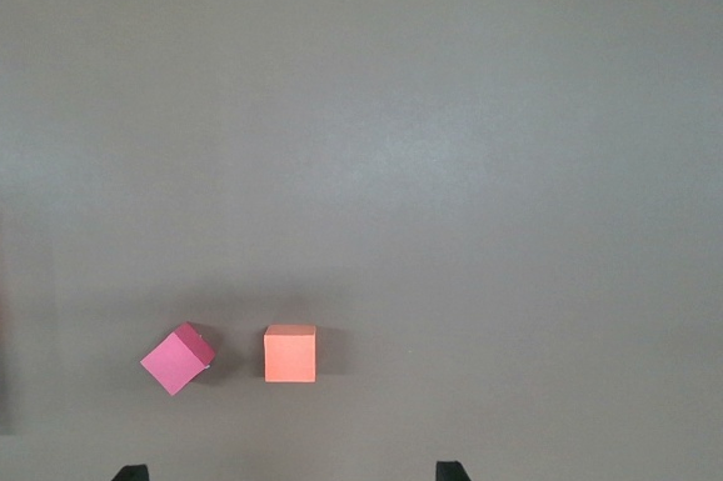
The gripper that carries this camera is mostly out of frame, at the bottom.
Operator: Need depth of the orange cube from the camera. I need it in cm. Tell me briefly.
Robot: 59.1 cm.
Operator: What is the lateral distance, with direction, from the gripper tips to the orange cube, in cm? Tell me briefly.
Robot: 2.8 cm left, roughly.
